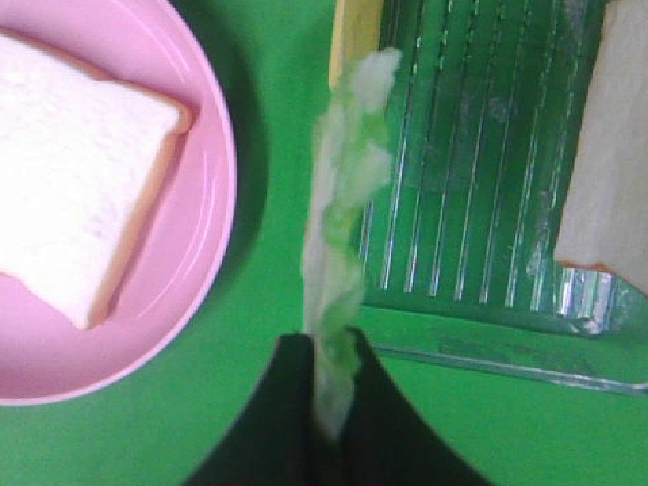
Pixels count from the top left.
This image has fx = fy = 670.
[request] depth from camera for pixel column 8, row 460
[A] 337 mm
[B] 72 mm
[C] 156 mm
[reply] A
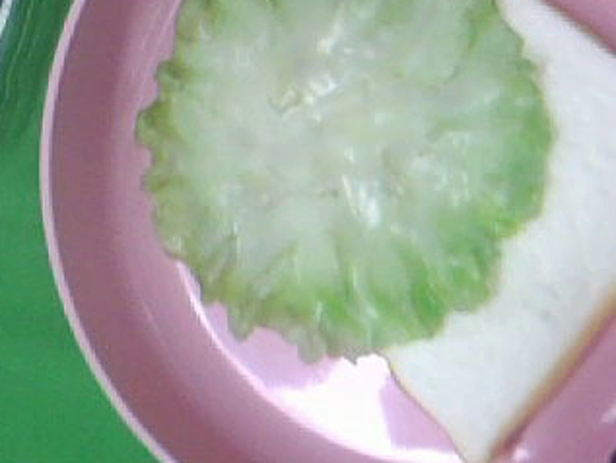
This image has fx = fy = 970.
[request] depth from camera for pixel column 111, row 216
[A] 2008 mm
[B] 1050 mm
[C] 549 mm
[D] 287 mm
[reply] D
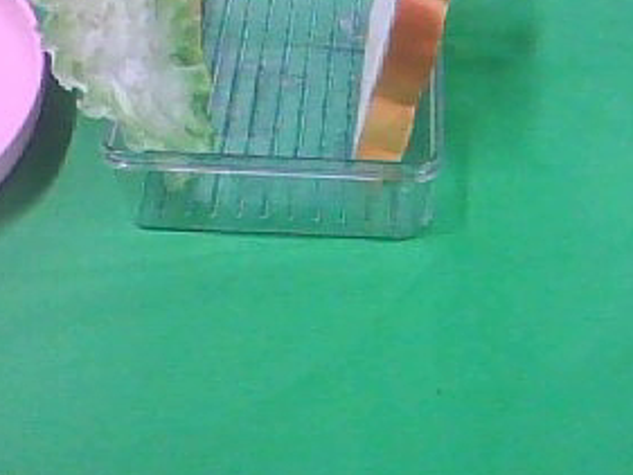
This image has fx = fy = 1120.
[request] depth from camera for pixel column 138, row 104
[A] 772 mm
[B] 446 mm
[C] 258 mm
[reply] B
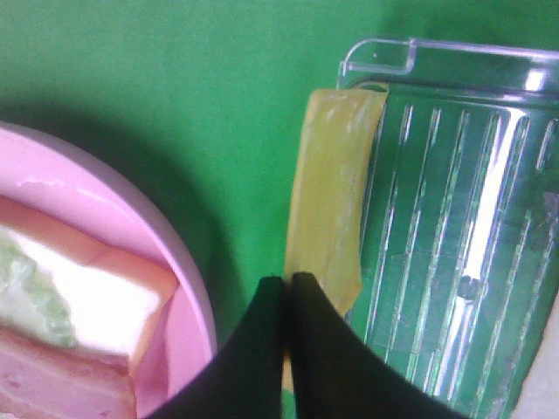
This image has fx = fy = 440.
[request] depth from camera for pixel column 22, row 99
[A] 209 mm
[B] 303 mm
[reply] A
